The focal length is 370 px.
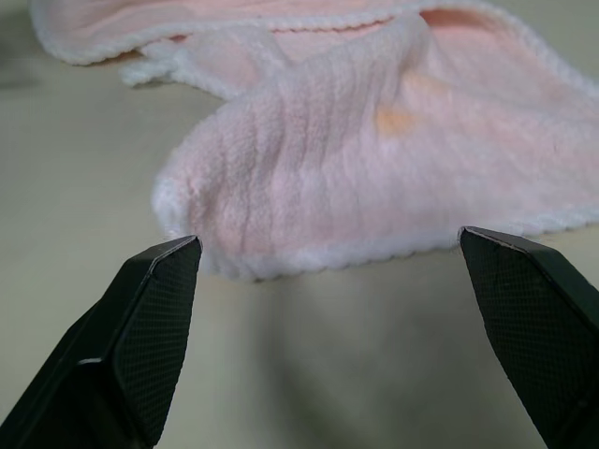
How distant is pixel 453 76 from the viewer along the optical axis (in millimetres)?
226

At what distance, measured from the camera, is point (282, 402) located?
4.74 inches

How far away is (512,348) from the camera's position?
0.076 metres

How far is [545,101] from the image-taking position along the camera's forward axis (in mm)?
215

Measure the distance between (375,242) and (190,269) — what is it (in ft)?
0.291

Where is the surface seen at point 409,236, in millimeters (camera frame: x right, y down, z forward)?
(50, 5, 160)

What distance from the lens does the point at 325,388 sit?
12.3cm

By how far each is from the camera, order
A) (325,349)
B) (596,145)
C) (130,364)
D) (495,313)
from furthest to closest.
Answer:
(596,145) > (325,349) > (495,313) > (130,364)

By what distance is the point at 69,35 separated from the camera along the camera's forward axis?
0.252 metres

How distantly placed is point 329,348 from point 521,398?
68mm

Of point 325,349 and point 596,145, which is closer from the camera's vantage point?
point 325,349

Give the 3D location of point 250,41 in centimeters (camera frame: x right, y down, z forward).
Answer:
(-3.0, -12.5, 25.1)

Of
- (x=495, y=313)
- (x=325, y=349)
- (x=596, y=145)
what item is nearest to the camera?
(x=495, y=313)

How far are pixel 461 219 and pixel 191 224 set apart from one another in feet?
0.383

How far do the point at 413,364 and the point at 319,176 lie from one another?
89 mm

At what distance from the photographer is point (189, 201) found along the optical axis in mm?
129

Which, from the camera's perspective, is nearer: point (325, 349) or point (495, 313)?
point (495, 313)

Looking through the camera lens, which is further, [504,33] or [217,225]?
[504,33]

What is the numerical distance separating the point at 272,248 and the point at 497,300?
0.088 meters

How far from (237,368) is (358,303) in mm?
51

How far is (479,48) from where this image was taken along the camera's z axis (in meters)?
0.251

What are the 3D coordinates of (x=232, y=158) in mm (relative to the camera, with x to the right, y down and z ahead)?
(-24, -25, 140)

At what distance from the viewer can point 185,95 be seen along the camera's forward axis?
21.9 cm
